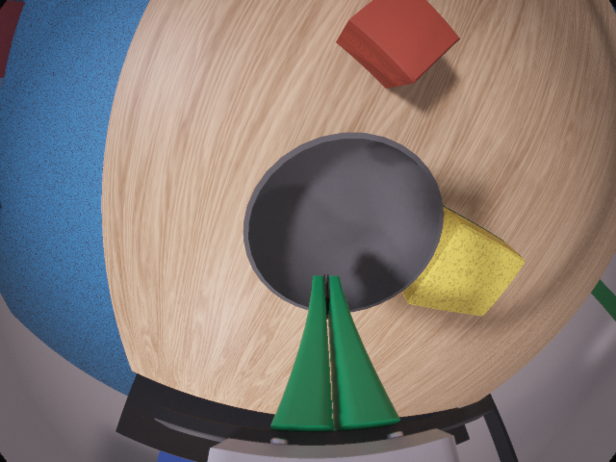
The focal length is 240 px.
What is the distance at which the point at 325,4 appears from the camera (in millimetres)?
97

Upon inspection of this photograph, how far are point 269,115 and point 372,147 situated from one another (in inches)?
2.54

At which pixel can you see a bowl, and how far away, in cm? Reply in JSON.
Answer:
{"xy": [344, 219], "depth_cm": 16.4}

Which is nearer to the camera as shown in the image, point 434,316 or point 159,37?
point 159,37

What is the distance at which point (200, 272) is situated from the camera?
18.7 cm

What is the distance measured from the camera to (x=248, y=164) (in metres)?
0.146

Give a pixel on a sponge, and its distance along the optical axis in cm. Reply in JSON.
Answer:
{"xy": [465, 269], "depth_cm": 14.8}

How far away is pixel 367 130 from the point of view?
138 millimetres

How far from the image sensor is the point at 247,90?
123 mm

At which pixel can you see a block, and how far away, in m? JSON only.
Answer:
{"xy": [397, 39], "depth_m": 0.077}

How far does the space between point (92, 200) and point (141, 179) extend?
52.17 inches

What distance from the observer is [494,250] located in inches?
5.58

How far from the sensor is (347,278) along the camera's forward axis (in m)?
0.175

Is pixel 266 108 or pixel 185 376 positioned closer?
pixel 266 108

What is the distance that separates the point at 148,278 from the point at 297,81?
0.213 meters

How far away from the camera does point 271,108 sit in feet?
0.426

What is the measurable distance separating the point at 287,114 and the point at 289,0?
0.078 metres

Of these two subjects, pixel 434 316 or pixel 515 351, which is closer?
pixel 434 316

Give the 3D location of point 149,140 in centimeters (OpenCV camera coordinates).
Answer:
(-11.1, -6.4, 13.2)

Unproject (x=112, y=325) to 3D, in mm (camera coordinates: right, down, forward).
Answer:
(-1705, 825, 1437)
